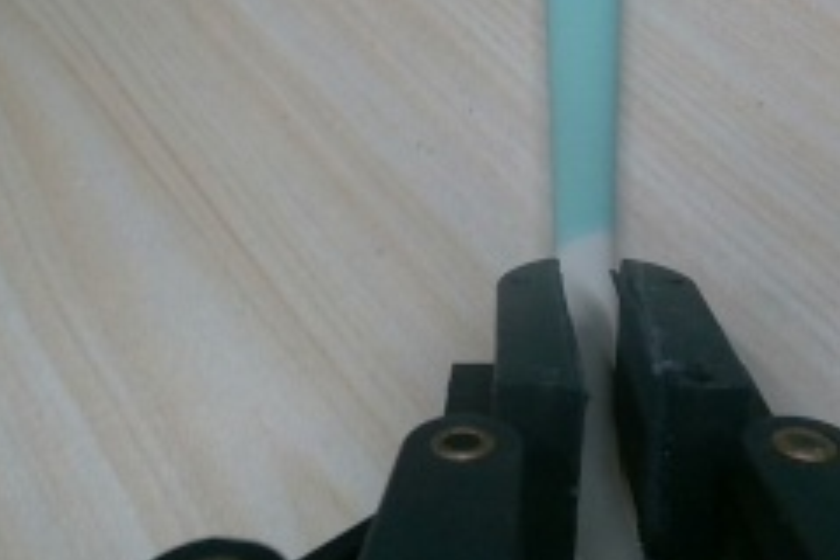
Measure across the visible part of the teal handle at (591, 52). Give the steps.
Actual span ≈ 1.3 cm
Opposite edges: (547, 52), (617, 52)
Apparent span = 617 - 547 = 70 px
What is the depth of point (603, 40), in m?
0.141
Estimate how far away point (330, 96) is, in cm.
14.3
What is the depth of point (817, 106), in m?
0.132
